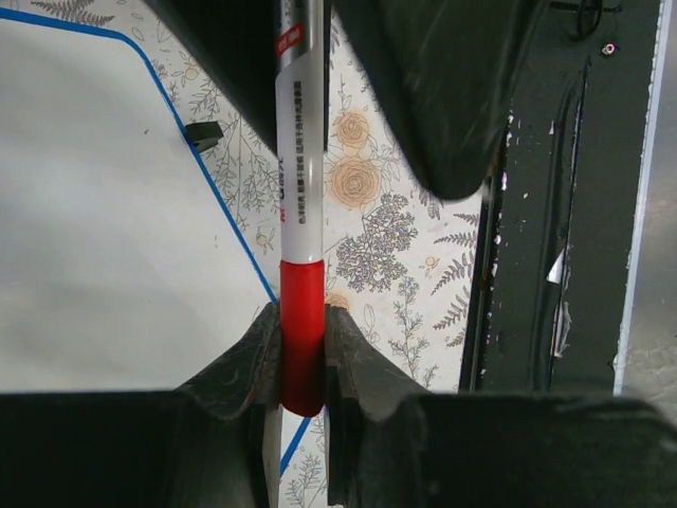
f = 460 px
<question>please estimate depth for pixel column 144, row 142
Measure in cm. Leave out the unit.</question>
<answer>29</answer>
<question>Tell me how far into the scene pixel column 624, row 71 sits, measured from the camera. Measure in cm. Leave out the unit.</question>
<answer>39</answer>
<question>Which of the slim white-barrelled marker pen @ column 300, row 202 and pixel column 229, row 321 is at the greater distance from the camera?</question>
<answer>pixel column 229, row 321</answer>
